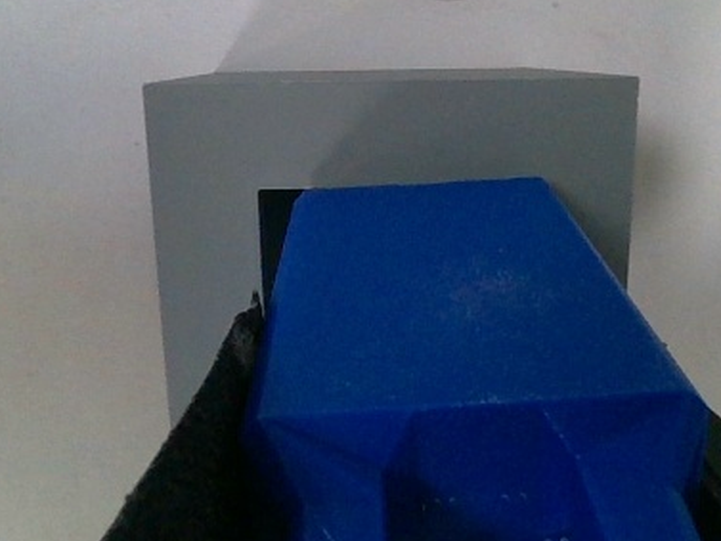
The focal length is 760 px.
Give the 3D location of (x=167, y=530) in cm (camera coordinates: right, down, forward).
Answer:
(-1.6, 2.2, 6.7)

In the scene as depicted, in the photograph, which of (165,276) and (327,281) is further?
(165,276)

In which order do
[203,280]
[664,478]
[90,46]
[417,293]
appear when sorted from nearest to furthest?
[664,478] → [417,293] → [203,280] → [90,46]

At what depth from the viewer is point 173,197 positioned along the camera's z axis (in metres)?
0.137

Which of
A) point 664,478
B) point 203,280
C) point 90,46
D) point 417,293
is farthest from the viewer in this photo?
point 90,46

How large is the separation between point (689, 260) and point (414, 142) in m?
0.137

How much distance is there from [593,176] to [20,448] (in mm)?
188

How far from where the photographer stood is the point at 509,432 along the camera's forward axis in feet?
0.234

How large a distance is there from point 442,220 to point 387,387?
0.149 feet

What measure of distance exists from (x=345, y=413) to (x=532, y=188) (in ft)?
0.227

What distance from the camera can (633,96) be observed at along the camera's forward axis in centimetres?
13.0

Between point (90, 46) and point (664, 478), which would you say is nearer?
point (664, 478)

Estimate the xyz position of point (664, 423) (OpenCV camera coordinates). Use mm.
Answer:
(28, 14, 72)

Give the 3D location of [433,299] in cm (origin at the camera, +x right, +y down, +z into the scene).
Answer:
(0.9, 0.3, 9.0)

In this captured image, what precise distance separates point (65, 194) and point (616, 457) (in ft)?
0.602

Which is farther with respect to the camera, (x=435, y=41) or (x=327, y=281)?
(x=435, y=41)

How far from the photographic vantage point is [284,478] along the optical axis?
0.233ft

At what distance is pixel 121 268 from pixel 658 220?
159 millimetres

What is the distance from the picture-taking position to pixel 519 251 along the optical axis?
10.1cm

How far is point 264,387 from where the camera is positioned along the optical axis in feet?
0.249

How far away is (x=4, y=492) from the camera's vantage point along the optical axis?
0.777 feet

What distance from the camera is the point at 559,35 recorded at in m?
0.210

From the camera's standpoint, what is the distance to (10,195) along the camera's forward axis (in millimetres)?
214
